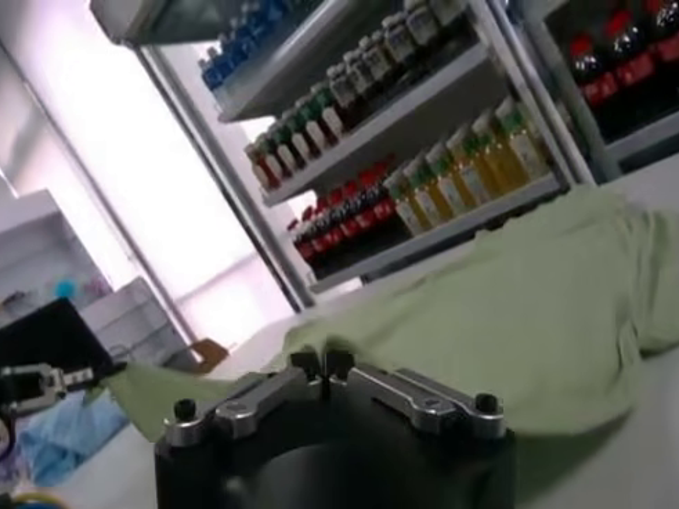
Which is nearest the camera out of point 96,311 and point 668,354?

point 668,354

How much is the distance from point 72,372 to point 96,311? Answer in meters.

3.13 m

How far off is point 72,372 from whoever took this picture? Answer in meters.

0.46 m

